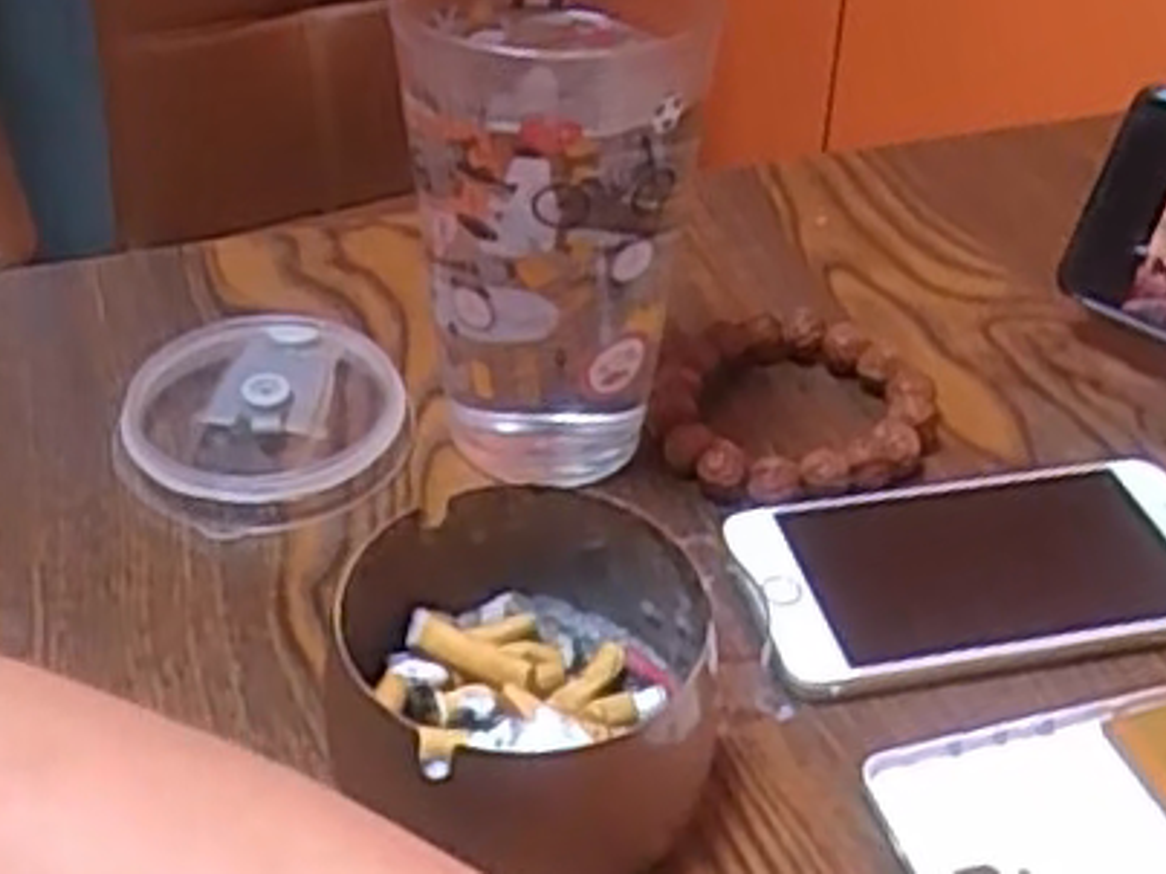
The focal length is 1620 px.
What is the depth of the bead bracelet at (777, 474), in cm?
49.0
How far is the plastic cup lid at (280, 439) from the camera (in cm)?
47.7
